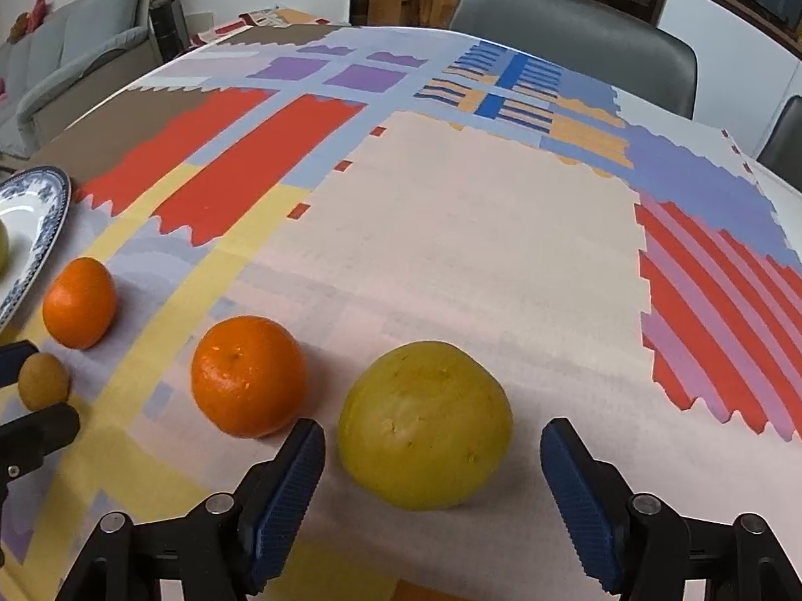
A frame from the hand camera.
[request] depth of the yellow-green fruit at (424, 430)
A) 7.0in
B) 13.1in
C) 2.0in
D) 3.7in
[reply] D)
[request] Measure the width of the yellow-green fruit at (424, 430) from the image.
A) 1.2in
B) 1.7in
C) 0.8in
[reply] B)
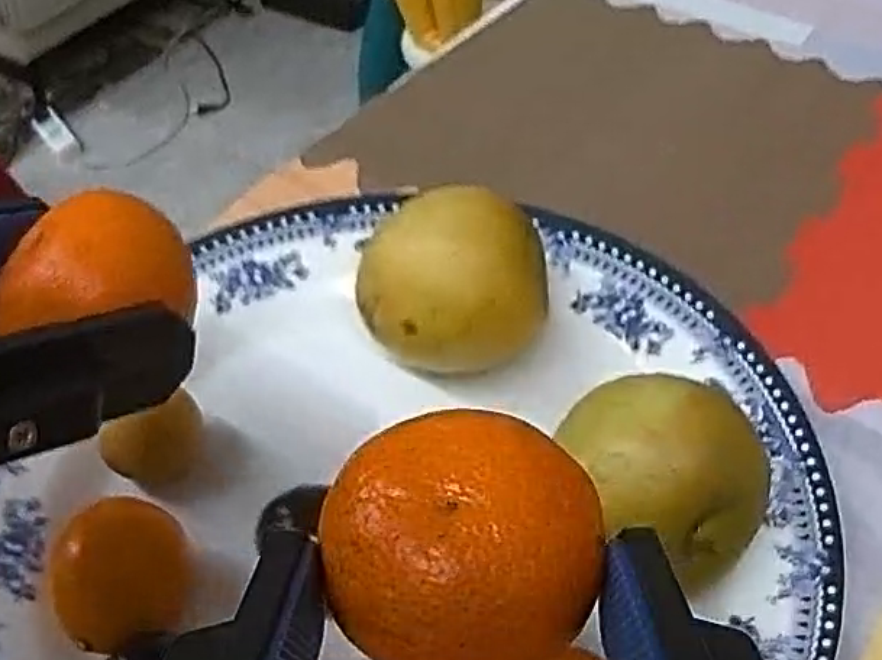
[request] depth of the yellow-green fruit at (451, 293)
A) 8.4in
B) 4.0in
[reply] A)
